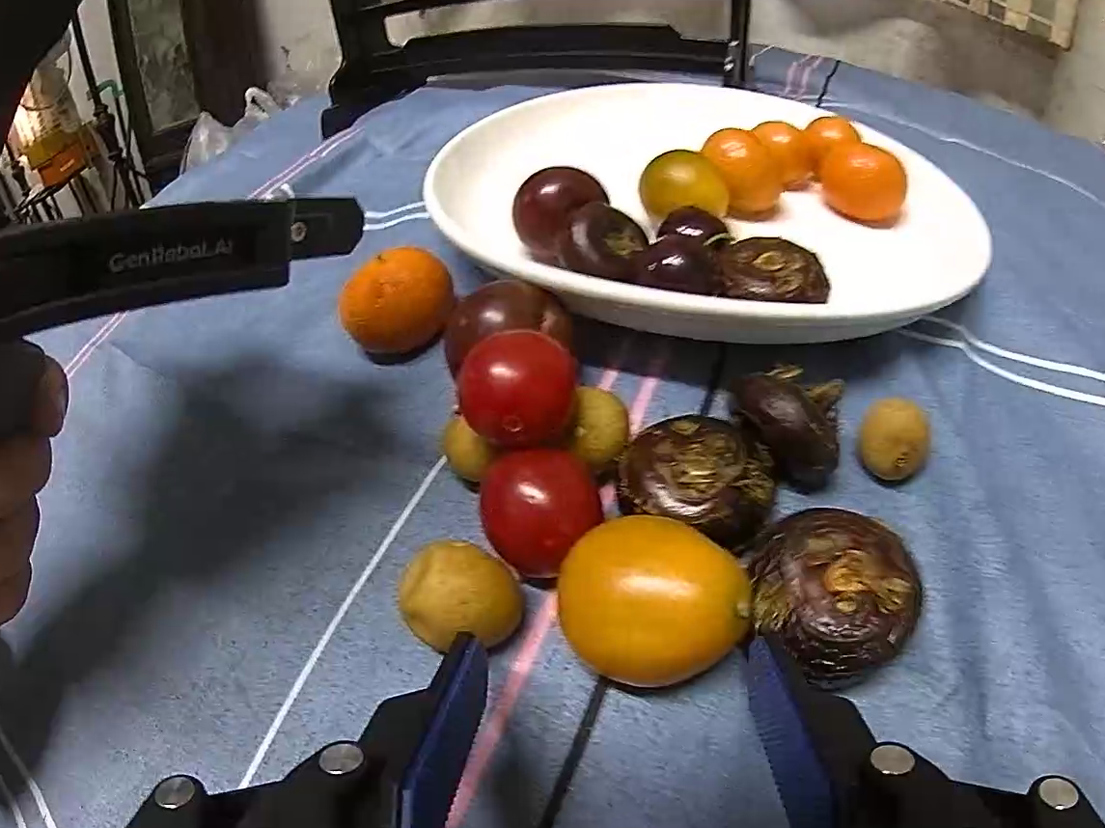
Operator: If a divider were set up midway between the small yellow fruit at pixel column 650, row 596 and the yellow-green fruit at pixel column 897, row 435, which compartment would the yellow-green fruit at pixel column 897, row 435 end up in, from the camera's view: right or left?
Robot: right
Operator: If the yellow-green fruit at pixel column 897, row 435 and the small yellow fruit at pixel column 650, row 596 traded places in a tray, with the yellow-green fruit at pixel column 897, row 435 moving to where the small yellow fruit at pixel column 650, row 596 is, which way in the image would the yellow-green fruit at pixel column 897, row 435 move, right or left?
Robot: left
